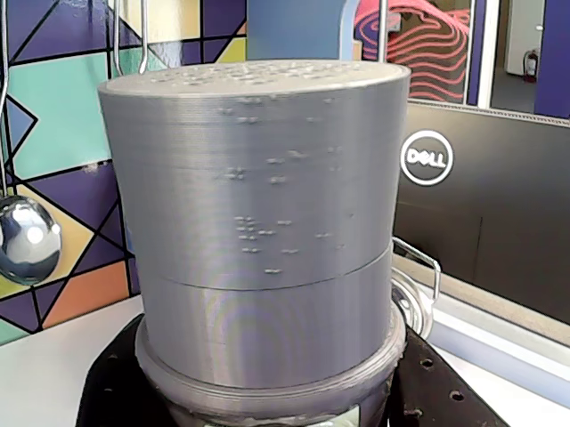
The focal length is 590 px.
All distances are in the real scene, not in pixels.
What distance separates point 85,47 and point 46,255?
0.092 m

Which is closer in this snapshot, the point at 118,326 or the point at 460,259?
the point at 118,326

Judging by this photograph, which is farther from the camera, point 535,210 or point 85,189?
point 535,210

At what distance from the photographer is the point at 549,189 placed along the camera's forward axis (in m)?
0.543

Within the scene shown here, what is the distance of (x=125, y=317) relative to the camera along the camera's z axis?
0.930 ft

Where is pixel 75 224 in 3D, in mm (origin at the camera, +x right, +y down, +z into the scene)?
(-108, 6, 268)

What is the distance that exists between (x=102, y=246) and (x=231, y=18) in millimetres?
130

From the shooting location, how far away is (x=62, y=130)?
253 millimetres

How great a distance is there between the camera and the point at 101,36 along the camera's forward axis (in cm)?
25.2

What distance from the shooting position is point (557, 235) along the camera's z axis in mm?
548

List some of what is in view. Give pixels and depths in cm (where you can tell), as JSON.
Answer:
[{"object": "silver ladle", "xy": [27, 238], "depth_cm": 22.7}, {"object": "salt", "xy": [258, 222]}, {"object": "dark monitor", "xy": [481, 205], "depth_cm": 57.5}]

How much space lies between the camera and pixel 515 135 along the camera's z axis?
0.547 metres

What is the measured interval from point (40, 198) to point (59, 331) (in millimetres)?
67

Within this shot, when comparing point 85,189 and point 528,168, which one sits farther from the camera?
point 528,168

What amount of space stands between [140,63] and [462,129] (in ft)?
1.242

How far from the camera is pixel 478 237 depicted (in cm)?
58.5

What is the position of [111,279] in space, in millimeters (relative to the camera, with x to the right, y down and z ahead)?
(-97, 34, 290)

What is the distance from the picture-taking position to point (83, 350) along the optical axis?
0.849 feet
